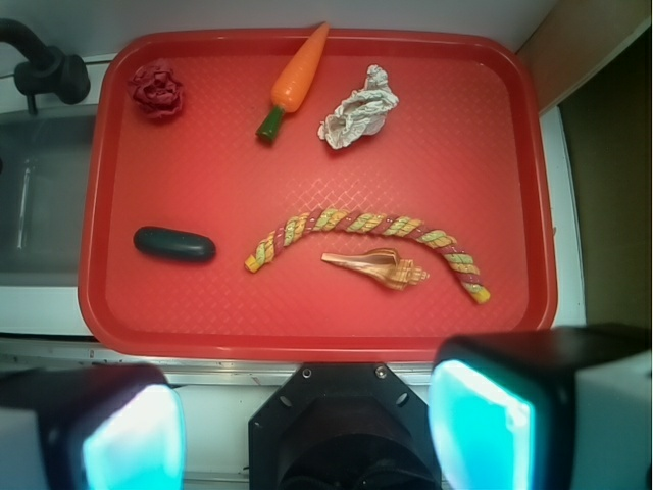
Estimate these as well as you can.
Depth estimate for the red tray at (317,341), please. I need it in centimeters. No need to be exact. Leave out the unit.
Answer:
26
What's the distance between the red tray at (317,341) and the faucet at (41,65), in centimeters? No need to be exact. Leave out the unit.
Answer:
31
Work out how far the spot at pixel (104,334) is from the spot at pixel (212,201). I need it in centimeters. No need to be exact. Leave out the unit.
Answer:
13
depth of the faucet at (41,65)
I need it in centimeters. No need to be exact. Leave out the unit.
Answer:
24
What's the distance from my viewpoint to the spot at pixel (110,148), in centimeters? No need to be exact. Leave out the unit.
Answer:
27
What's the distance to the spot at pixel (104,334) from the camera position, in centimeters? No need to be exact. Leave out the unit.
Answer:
25
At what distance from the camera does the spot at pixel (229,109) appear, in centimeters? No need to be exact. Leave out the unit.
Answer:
28
